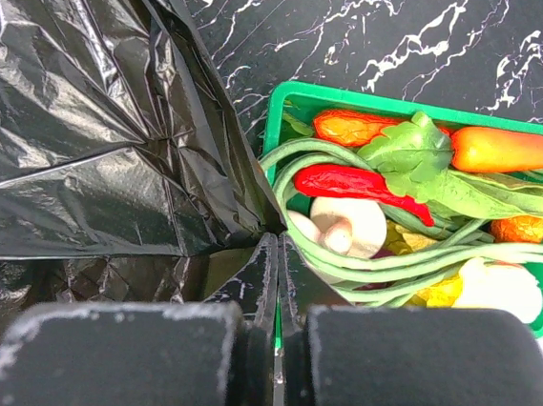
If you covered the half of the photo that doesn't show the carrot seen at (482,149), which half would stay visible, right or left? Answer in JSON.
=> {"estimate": "right"}
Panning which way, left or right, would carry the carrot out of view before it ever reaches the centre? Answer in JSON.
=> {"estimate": "left"}
